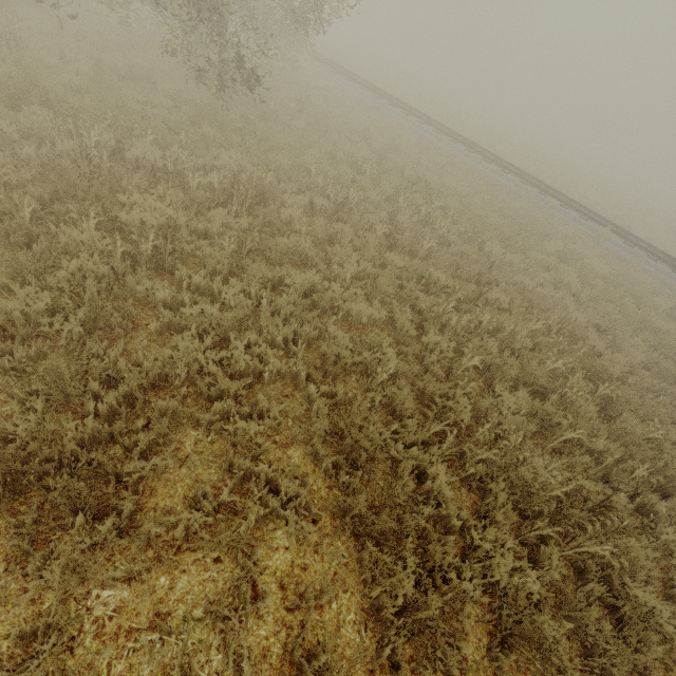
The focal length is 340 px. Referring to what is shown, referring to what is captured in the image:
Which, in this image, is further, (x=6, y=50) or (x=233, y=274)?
(x=6, y=50)

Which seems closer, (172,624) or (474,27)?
(172,624)

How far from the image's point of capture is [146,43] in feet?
38.0

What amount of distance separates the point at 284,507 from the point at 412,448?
1651mm

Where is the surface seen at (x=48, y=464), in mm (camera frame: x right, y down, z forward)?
(-2309, 1005, 2691)

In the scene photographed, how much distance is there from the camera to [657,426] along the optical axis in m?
5.76

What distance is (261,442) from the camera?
11.8 ft

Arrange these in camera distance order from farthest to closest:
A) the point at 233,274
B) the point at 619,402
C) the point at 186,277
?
the point at 619,402
the point at 233,274
the point at 186,277

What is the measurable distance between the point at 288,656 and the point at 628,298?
12561mm

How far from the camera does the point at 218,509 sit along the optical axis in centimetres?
333

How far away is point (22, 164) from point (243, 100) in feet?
24.9

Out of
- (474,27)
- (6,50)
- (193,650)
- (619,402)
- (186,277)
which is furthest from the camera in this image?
(474,27)

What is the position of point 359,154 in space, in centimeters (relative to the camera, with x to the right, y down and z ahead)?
(71, -602, 1110)

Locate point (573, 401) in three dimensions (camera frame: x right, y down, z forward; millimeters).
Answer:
(4028, 1095, 5793)

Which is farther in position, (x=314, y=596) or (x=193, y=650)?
(x=314, y=596)

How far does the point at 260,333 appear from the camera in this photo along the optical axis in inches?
195

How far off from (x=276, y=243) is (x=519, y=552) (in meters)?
5.66

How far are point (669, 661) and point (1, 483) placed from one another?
21.7ft

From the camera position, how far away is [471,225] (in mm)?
9398

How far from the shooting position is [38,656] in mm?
2248

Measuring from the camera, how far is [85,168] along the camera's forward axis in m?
5.71

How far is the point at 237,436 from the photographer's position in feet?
12.5
